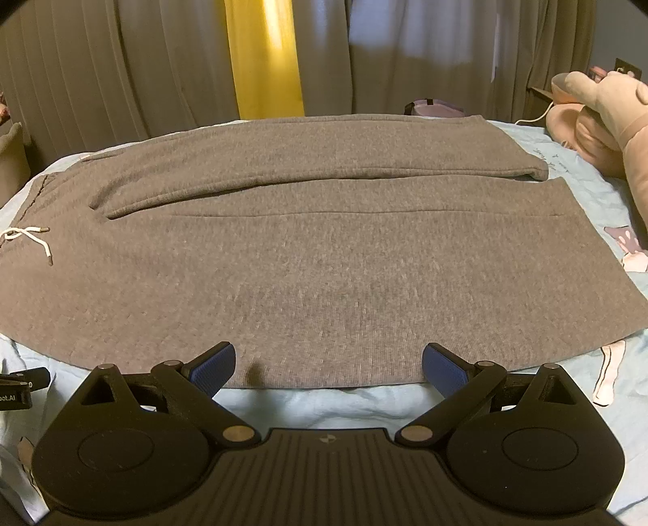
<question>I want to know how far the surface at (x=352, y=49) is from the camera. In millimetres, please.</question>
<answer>930 millimetres or so.</answer>
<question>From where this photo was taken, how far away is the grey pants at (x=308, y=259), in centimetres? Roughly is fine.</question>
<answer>Roughly 23 centimetres.</answer>
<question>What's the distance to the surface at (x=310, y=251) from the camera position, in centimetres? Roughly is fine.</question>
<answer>Around 24 centimetres.</answer>
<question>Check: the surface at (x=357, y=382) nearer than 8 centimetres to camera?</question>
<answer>no</answer>
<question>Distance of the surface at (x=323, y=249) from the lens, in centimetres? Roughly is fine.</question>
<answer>Maybe 24 centimetres.</answer>
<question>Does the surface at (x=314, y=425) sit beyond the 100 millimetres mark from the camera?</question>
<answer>yes</answer>
